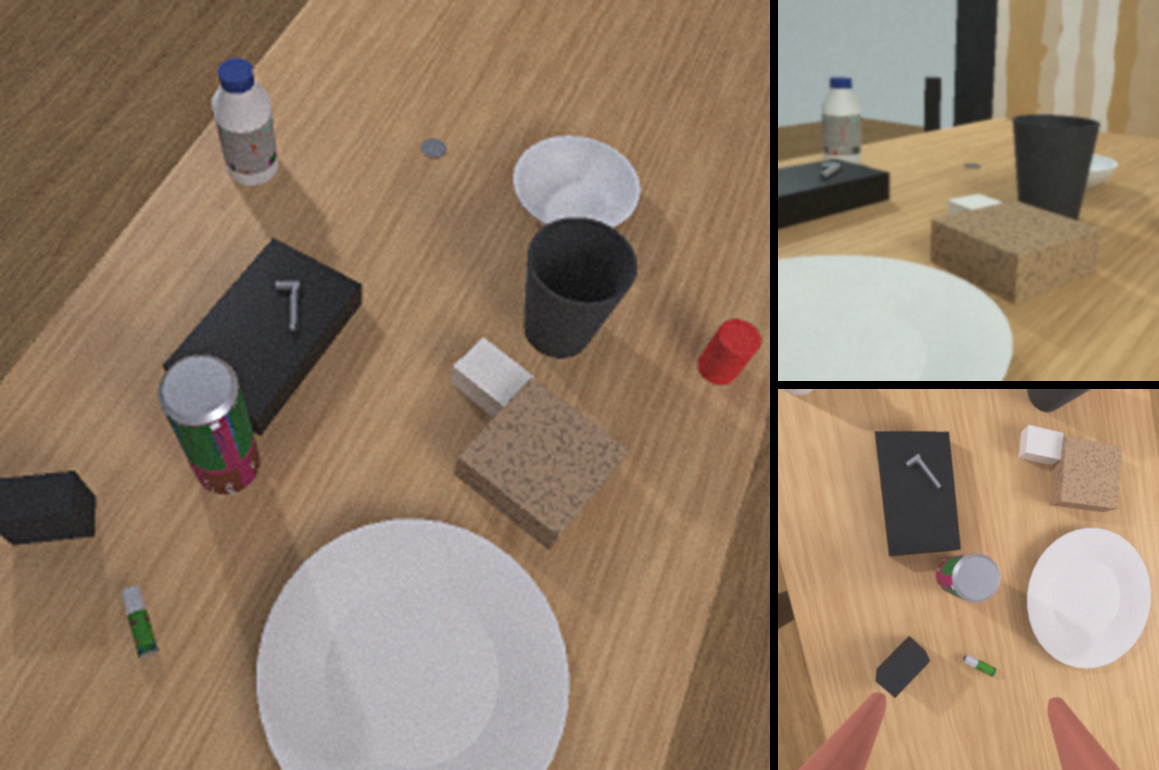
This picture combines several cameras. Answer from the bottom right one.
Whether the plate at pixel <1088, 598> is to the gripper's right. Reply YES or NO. YES
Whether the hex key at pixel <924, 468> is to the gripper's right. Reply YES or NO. NO
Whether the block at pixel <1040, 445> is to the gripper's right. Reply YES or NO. YES
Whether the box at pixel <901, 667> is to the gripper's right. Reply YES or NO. NO
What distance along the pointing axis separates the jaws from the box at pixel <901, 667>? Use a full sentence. Measured along the approach axis, the fingertips are short of the box at pixel <901, 667> by 10.8 inches.
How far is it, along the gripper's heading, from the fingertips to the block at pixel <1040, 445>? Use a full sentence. Along the tool axis, the block at pixel <1040, 445> sits beyond the tool tip by 15.5 inches.
